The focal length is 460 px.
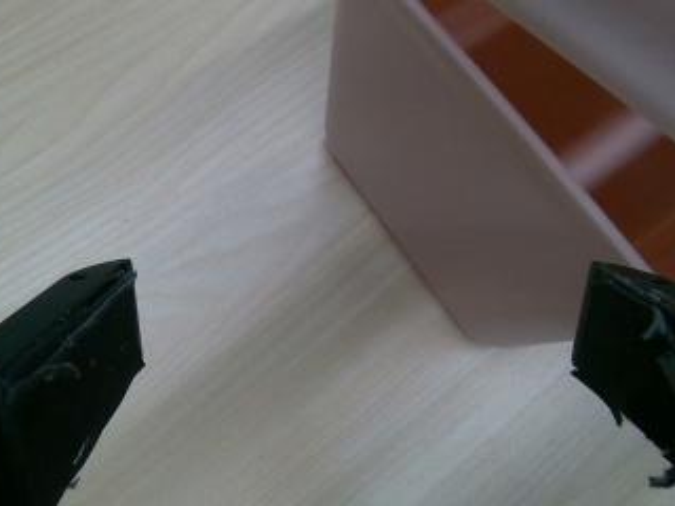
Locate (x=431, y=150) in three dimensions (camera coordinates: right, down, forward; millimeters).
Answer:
(31, -34, 153)

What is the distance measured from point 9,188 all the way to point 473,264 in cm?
22.7

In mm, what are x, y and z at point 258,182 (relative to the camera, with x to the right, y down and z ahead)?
(-41, -37, 237)

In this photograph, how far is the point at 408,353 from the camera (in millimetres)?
220

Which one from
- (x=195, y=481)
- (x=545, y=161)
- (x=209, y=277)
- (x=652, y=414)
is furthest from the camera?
(x=209, y=277)

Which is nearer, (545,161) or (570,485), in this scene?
(545,161)

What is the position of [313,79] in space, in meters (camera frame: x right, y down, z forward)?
(-0.014, -0.098, 0.257)

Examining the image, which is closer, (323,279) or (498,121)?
(498,121)

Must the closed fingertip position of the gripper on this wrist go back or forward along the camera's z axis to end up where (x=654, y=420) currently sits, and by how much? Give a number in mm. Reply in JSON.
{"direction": "back", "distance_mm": 39}

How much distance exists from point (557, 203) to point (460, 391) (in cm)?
13.0

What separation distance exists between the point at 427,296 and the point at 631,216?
0.398ft

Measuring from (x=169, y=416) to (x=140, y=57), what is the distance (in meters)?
0.193

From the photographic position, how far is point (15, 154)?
0.750 ft

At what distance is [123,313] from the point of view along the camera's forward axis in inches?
3.15

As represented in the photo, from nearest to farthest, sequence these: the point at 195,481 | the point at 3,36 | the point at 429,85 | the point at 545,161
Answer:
the point at 545,161
the point at 429,85
the point at 195,481
the point at 3,36

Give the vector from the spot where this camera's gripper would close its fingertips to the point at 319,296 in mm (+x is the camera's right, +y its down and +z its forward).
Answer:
(-13, 14, 110)

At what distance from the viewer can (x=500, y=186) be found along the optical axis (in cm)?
13.1

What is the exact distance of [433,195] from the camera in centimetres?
16.9

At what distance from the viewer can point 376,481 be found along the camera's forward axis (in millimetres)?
204

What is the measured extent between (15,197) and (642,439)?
1.071ft

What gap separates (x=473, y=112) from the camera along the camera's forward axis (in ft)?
0.400

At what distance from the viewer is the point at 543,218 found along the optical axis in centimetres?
12.2

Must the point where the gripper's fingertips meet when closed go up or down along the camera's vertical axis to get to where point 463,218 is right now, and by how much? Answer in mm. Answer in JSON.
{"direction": "up", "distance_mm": 20}

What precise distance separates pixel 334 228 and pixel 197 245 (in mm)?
69

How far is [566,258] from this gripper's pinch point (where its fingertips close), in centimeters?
5.8

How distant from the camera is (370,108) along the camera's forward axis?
0.173 m

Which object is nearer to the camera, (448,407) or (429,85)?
(429,85)
